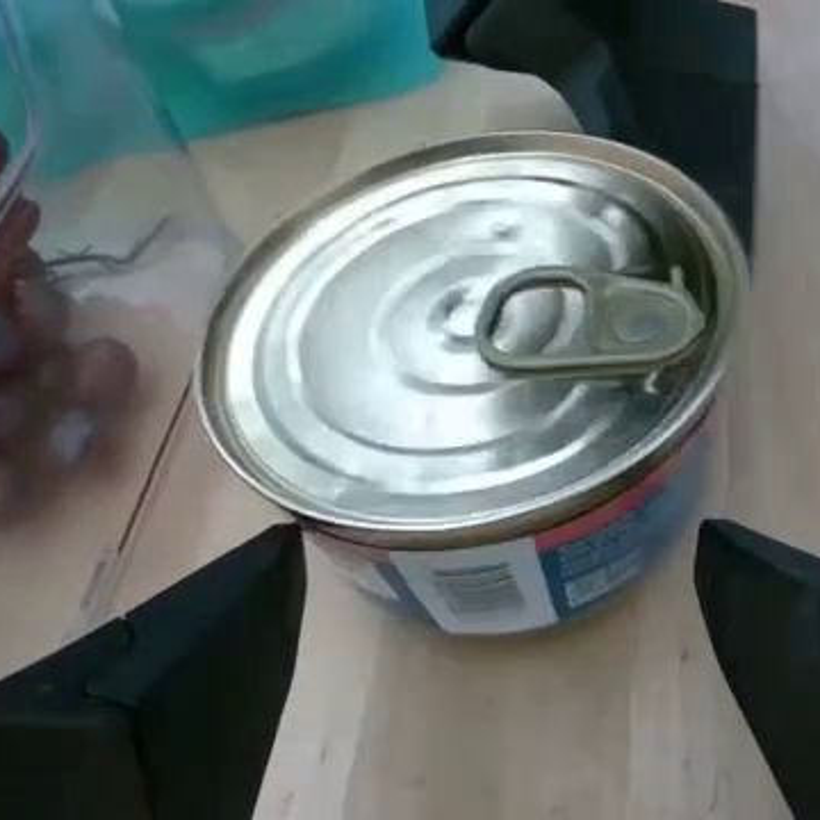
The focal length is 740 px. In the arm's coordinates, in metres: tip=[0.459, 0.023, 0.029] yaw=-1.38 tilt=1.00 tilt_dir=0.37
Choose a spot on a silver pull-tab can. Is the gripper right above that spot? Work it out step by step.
Silver pull-tab can: at (484, 374)
Where the gripper would land: (499, 547)
Gap right in the image ≈ 0.001 m
Gap up in the image ≈ 0.022 m
Image right, in the arm's axes = (cos(yaw), sin(yaw)) = (cos(-1.38), sin(-1.38)) = (0.190, -0.982)
Image up, in the arm's axes = (-sin(yaw), cos(yaw)) = (0.982, 0.190)
Move = gap right × image right + gap up × image up = 0.001 × (0.190, -0.982) + 0.022 × (0.982, 0.190) = (0.022, 0.003) m
Goal = tip + move = (0.459, 0.023) + (0.022, 0.003) = (0.481, 0.026) m
Length of the move = √(0.022² + 0.003²) = 0.022 m
Lined up (within 0.02 m)? 0.022 ≥ 0.02, so no
